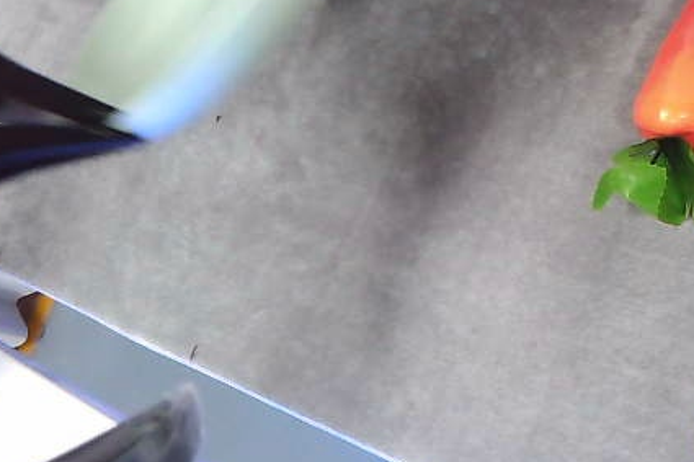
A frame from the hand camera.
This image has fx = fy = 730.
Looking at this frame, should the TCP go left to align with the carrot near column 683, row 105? nope
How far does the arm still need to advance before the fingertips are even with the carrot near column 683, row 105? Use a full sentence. The forward offset of the carrot near column 683, row 105 from the gripper's fingertips along the gripper's axis is 20.4 centimeters.
